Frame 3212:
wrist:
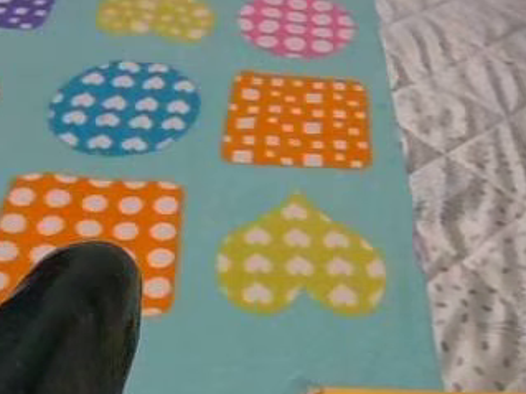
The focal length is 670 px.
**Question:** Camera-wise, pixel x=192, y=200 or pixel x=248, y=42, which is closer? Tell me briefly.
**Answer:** Pixel x=192, y=200 is nearer the lens.

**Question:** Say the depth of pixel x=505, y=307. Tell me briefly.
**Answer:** It's about 48.9 cm away.

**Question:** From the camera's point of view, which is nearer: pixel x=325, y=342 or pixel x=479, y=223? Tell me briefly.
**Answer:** The nearer one is pixel x=325, y=342.

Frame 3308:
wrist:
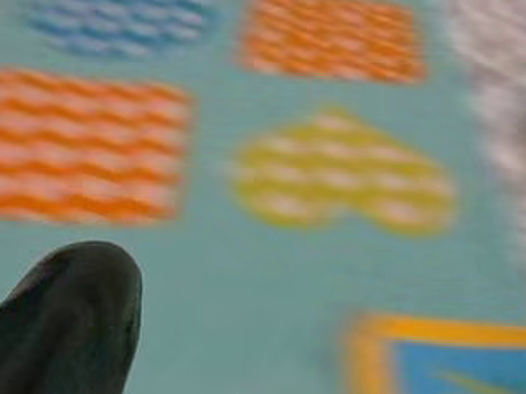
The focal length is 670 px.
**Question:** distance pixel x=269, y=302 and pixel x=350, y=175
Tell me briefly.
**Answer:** Approximately 11.3 cm.

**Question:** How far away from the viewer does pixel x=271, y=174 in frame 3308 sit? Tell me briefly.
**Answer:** It's 38.8 cm away.

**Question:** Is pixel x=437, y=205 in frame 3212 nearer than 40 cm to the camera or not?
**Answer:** no

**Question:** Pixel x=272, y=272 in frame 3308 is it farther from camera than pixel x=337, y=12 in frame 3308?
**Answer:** no

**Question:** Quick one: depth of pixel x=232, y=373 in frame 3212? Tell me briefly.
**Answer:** Looks like 42.9 cm.

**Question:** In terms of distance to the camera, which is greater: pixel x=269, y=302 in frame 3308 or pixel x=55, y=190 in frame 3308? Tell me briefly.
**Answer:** The farther one is pixel x=55, y=190 in frame 3308.

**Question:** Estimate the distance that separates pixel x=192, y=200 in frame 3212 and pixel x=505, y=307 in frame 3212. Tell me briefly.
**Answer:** That's roughly 25.9 cm.

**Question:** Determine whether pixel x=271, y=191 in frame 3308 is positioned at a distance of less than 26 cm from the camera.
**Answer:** no

